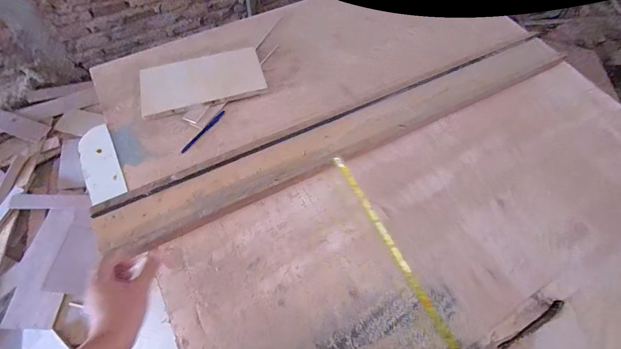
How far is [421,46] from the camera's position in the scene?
0.998 meters

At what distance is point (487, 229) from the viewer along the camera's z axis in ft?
2.146

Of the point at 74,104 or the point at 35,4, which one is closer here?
the point at 35,4

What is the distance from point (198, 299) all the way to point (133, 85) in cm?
57.6

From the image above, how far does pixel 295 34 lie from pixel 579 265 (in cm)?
93.7

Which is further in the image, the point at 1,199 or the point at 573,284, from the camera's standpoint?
the point at 1,199

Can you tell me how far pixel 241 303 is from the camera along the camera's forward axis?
1.849 feet

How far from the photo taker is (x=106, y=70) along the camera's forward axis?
791 mm

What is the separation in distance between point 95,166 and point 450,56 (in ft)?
3.315

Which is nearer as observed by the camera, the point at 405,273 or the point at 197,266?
the point at 405,273

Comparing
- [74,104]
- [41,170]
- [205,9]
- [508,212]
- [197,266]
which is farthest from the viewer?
[205,9]

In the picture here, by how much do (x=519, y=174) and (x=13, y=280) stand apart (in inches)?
70.78

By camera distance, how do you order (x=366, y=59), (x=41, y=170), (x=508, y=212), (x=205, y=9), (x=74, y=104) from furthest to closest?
(x=205, y=9), (x=74, y=104), (x=41, y=170), (x=366, y=59), (x=508, y=212)

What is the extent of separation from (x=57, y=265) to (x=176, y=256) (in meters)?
1.061

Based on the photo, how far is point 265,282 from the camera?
58.3cm

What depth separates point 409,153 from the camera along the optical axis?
736mm

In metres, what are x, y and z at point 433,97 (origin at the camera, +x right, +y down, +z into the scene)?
(0.321, -0.200, 0.796)

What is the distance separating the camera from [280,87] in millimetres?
813

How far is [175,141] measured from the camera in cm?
72.2

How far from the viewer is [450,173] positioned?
0.717 meters

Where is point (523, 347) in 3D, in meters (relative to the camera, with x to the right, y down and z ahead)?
(0.376, 0.305, 0.539)

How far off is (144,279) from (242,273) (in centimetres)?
18.0

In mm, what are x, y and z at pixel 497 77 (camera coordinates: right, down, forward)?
(522, -271, 852)
